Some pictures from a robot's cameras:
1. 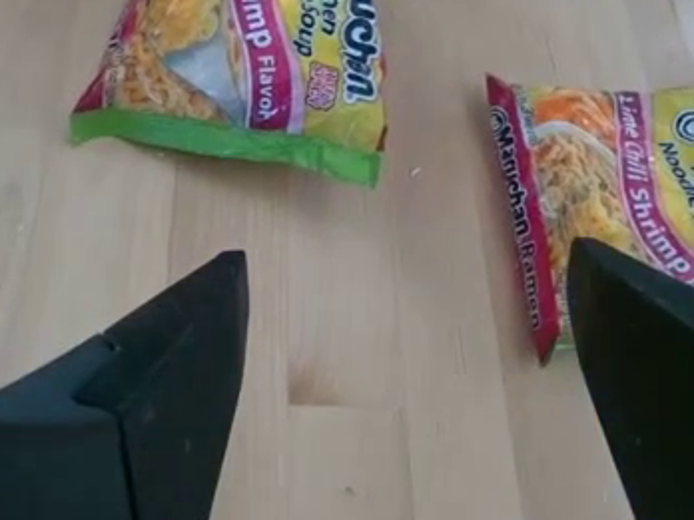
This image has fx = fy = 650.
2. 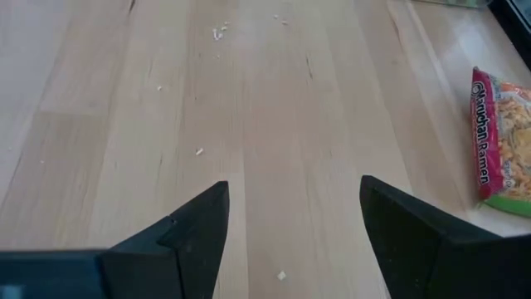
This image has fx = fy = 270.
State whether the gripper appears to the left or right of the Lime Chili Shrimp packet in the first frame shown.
right
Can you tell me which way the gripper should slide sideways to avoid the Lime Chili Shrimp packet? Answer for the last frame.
left
